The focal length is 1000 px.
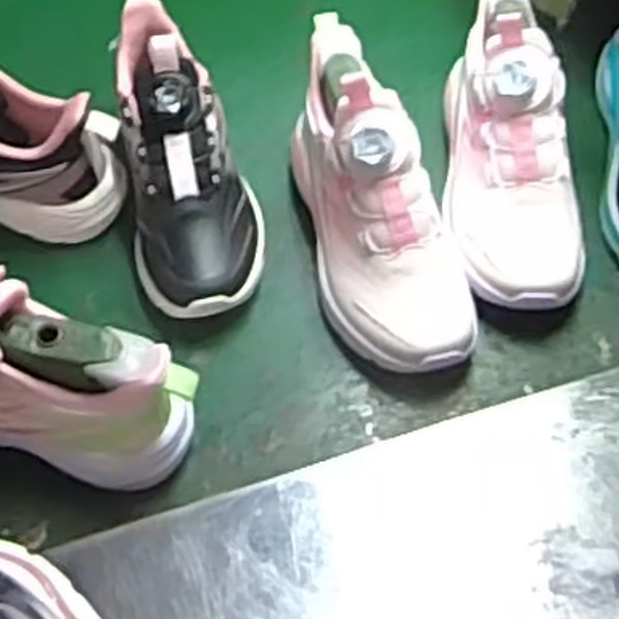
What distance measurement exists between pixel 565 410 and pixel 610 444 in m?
0.033

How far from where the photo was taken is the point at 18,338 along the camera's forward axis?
55.5 centimetres

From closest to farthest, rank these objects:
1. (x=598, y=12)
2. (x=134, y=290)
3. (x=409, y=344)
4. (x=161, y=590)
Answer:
(x=161, y=590)
(x=409, y=344)
(x=134, y=290)
(x=598, y=12)

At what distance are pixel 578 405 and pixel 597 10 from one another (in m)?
0.336

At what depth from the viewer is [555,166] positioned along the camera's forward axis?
663 mm

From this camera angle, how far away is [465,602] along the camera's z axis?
615 millimetres

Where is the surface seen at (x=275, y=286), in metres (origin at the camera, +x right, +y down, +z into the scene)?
(-0.024, -0.016, 0.707)

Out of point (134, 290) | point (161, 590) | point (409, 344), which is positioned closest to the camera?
point (161, 590)

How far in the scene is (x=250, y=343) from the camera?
681 millimetres

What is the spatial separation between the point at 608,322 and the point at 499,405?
0.334ft

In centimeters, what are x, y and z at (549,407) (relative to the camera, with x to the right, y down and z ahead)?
(14.6, 5.9, 62.3)

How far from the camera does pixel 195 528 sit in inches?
22.67

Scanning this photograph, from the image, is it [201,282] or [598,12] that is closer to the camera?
[201,282]

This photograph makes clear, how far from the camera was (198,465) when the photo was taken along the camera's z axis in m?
0.631

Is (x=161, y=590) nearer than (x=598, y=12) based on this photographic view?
Yes

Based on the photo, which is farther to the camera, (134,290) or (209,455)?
(134,290)

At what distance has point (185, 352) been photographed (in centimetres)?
68.5

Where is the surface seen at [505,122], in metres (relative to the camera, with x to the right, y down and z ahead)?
(0.130, -0.125, 0.665)

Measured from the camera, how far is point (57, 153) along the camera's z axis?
65.6 centimetres

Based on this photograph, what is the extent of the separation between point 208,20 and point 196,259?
27.4cm

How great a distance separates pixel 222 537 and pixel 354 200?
0.228 meters

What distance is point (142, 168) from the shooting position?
2.197 feet

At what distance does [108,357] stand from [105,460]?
0.260ft
